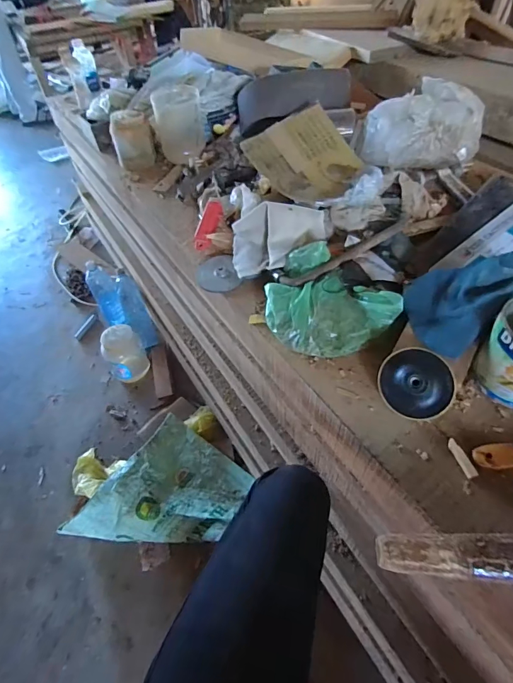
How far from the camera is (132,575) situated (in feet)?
3.24

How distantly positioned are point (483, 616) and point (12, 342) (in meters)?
1.61

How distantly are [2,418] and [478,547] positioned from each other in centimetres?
140.4

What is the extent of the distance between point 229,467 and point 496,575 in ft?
2.48

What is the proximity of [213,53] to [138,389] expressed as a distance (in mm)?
1195

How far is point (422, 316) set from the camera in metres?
0.53

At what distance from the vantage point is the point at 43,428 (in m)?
1.25

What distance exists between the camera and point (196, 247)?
0.74 meters

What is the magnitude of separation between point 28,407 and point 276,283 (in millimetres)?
1112

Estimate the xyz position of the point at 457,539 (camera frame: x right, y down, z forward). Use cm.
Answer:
(19.3, 18.7, 38.5)

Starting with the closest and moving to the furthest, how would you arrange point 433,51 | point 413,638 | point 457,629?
point 457,629, point 413,638, point 433,51

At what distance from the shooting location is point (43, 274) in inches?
68.14

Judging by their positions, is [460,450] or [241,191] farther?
[241,191]

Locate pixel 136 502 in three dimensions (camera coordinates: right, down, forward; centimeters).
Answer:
(-29.5, 38.9, 97.4)

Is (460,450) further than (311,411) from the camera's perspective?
No

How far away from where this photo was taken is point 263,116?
879 millimetres

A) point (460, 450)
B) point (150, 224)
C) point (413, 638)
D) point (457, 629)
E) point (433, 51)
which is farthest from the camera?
point (433, 51)

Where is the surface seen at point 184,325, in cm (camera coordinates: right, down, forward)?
(-20.9, -5.3, 109.4)

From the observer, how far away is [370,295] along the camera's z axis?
57.1 centimetres

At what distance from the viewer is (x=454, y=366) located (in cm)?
50.1

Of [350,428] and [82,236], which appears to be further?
[82,236]

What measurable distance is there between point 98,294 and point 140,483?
708mm

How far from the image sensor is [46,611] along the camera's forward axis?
955 millimetres
